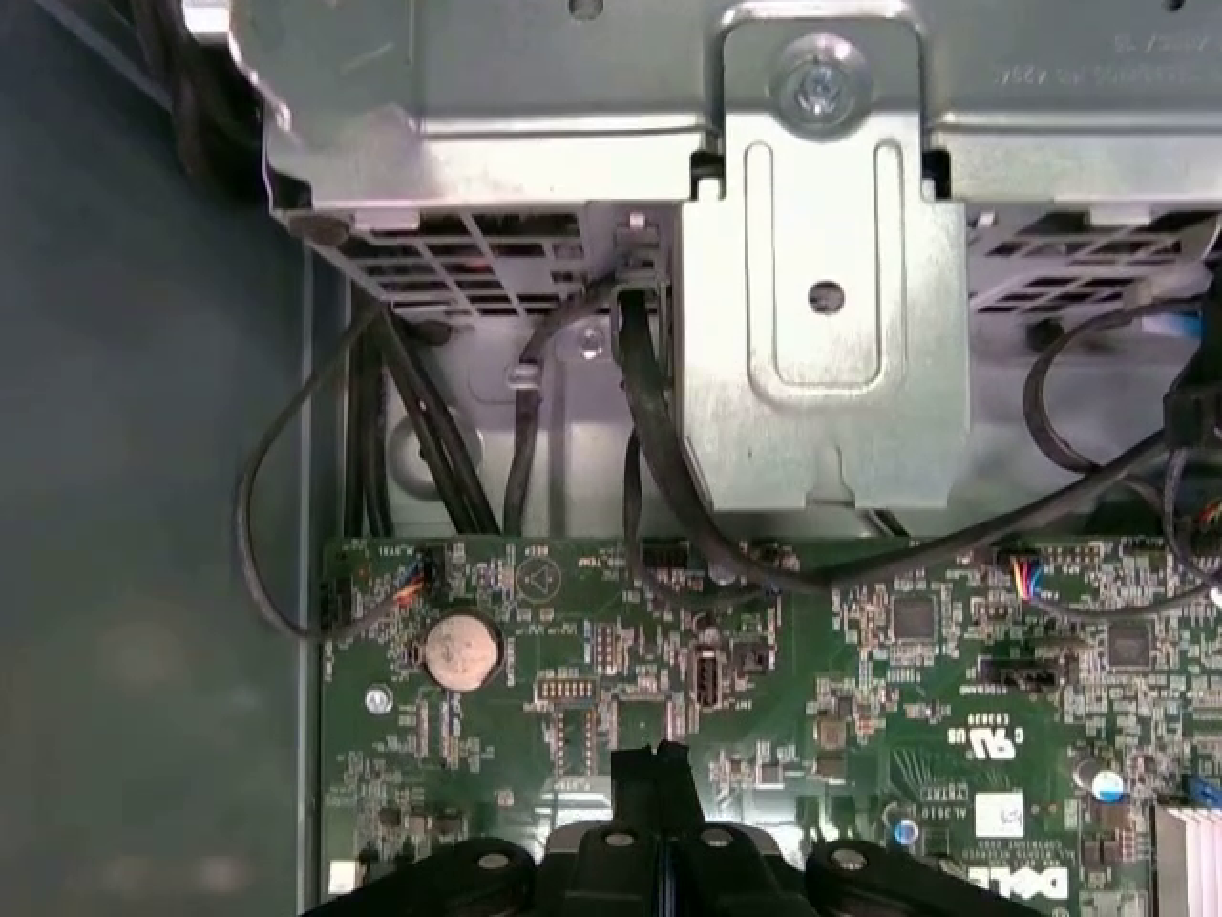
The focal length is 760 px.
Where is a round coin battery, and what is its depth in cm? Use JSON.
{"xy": [461, 654], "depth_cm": 20.2}
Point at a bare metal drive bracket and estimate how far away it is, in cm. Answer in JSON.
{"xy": [820, 306], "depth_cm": 12.9}
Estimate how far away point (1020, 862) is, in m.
0.202
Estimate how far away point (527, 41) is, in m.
0.129
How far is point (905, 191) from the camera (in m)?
0.128
